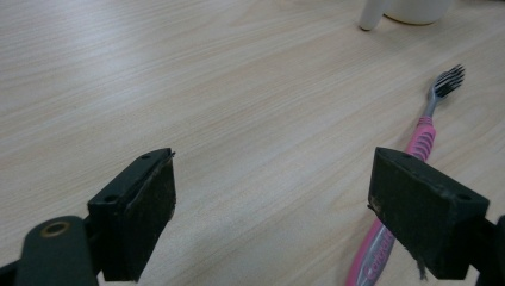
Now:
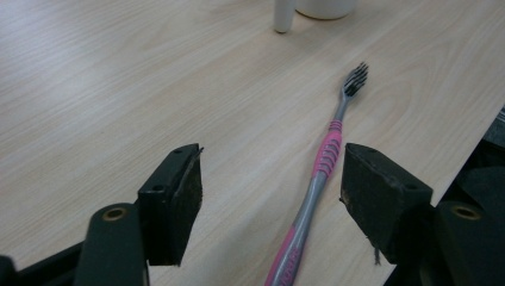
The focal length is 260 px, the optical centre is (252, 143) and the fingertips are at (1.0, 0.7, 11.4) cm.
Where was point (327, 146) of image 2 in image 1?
[421, 138]
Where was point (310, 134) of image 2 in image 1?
[396, 126]
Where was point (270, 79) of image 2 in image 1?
[354, 70]
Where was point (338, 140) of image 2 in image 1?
[432, 134]
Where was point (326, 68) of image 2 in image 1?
[412, 69]
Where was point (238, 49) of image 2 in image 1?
[322, 38]
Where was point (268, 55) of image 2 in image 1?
[351, 48]
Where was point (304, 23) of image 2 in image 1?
[388, 24]
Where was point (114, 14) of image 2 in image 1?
out of view
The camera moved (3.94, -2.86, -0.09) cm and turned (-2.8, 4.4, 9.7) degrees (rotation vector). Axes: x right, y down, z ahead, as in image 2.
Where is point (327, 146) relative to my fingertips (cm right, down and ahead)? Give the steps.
Match in image 1: (421, 138)
Lens distortion: small
With the camera's turn undone = (421, 138) rotated by (2.8, -4.4, -9.7) degrees = (391, 100)
Shift in x = 391 - 327 = 64 px
Pixels from centre = 391 - 252 = 139 px
Depth = (focal length * move right - pixels from centre * move ahead) / shift = (260 * 3.94 - 139 * (-0.09)) / 64 = (1024.4 - (-12.51)) / 64 = 1036.91 / 64 = 16.2 cm
Right of the camera = (x - centre x) * depth / focal length = (327 - 252) * 16.2 / 260 = 4.7 cm
Down from the camera = (y - centre y) * depth / focal length = (146 - 143) * 16.2 / 260 = 0.2 cm
Offset = (right, down, depth) - fingertips = (4.7, 0.2, 16.2) - (1.0, 0.7, 11.4) = (3.7, -0.5, 4.8) cm
Is that point where the fingertips would close? no
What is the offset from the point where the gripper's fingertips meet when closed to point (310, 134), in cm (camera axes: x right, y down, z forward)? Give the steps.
Match in image 1: (396, 126)
Lens distortion: small
With the camera's turn undone = (396, 126) rotated by (2.8, -4.4, -9.7) degrees = (366, 92)
Shift in x = 366 - 310 = 56 px
Pixels from centre = 366 - 252 = 114 px
Depth = (focal length * move right - pixels from centre * move ahead) / shift = (260 * 3.94 - 114 * (-0.09)) / 56 = (1024.4 - (-10.26)) / 56 = 1034.66 / 56 = 18.5 cm
Right of the camera = (x - centre x) * depth / focal length = (310 - 252) * 18.5 / 260 = 4.1 cm
Down from the camera = (y - centre y) * depth / focal length = (134 - 143) * 18.5 / 260 = -0.6 cm
Offset = (right, down, depth) - fingertips = (4.1, -0.6, 18.5) - (1.0, 0.7, 11.4) = (3.1, -1.3, 7.1) cm
Is that point where the fingertips would close? no
